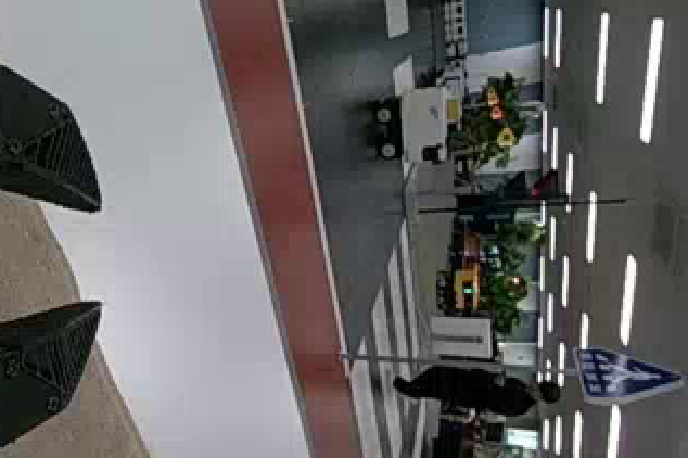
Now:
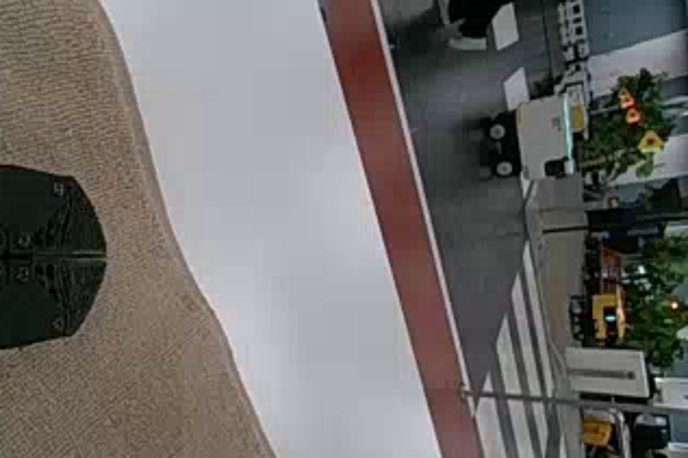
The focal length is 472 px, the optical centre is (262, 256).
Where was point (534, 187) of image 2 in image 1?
[414, 170]
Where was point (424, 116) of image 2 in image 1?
[317, 93]
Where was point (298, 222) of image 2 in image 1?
[159, 175]
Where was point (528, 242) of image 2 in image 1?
[405, 220]
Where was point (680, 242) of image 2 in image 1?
[525, 226]
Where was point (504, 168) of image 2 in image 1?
[388, 150]
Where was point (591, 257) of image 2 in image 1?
[457, 237]
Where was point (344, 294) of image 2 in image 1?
[204, 247]
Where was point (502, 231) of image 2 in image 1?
[383, 209]
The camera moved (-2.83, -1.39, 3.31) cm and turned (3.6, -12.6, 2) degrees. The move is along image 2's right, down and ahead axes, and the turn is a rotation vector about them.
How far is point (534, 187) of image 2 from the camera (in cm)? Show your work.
Match in image 1: (414, 170)
Lens distortion: small
Without the rotation = (414, 170) rotated by (-3.6, 12.6, -2) degrees = (534, 186)
Parallax in y = 186 - 187 = -1 px, too small to triangulate
Depth by eye ≈ 647.2 cm
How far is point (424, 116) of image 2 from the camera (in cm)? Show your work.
Match in image 1: (317, 93)
Lens distortion: small
Without the rotation = (317, 93) rotated by (-3.6, 12.6, -2) degrees = (419, 115)
Parallax in x = 419 - 424 = -5 px, too small to triangulate
Depth by eye ≈ 320.6 cm
